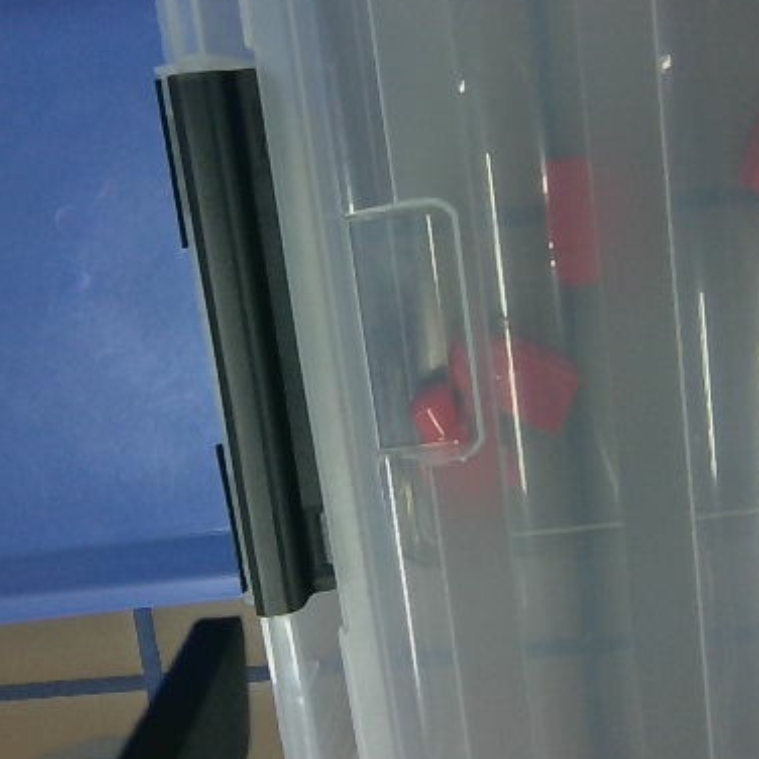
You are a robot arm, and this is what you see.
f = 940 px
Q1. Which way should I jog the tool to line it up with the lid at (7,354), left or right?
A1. Going by the photo, left.

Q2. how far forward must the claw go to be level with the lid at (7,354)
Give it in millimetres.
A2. Estimated 302 mm.

